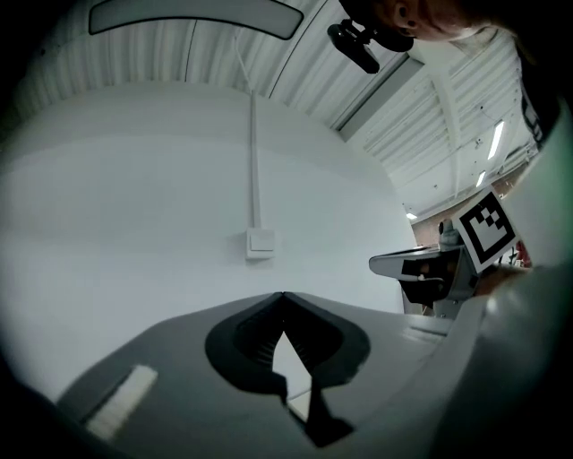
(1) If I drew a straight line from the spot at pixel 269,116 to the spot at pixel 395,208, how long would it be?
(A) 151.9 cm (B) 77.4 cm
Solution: A
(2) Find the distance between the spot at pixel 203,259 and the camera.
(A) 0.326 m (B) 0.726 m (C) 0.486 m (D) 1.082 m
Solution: A
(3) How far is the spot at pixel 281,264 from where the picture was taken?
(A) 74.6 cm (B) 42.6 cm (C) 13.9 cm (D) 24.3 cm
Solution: B
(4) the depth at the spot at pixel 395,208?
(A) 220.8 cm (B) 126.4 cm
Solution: B
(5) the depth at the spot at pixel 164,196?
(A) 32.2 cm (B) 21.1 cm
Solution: A
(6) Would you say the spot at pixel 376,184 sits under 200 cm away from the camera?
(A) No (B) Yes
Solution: B
